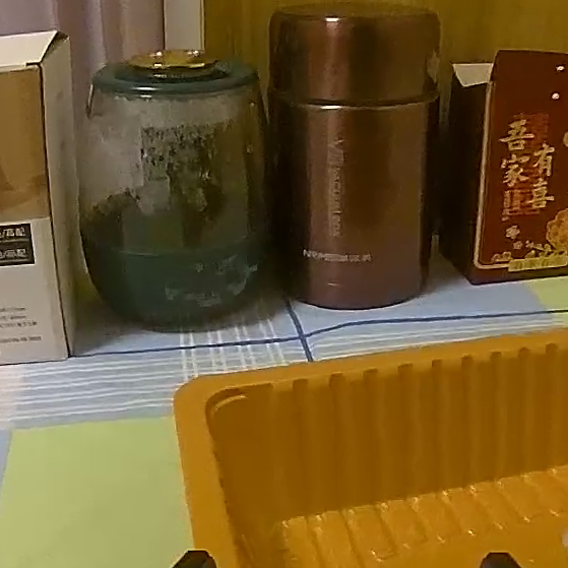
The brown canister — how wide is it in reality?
Around 106 millimeters
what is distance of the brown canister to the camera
Around 429 millimeters
